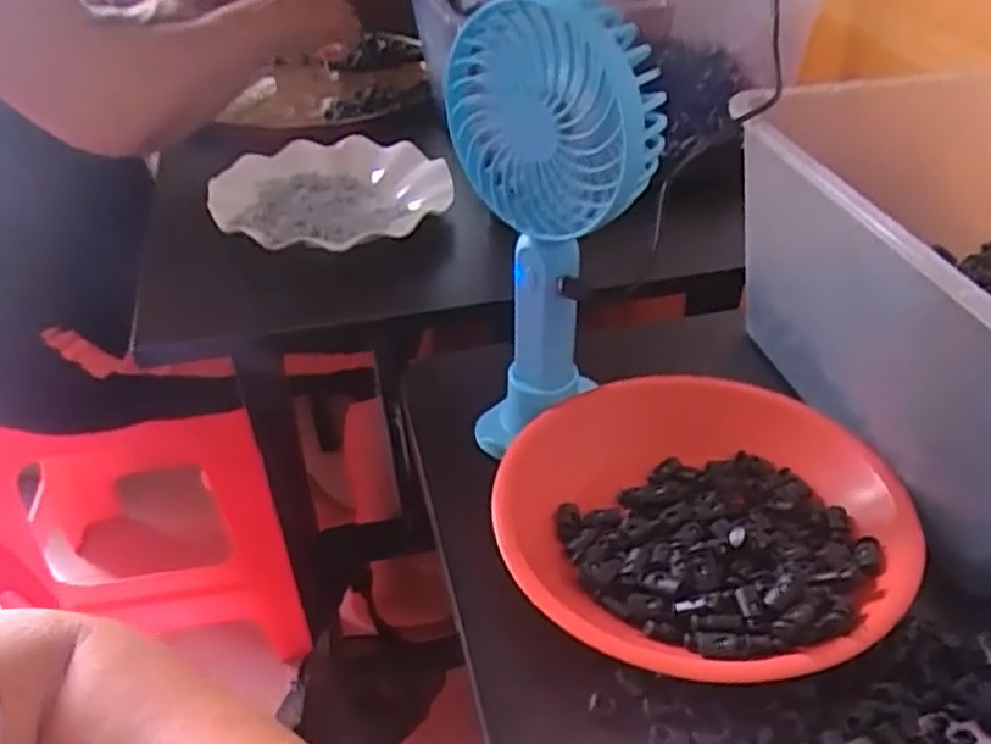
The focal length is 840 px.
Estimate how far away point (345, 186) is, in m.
0.66
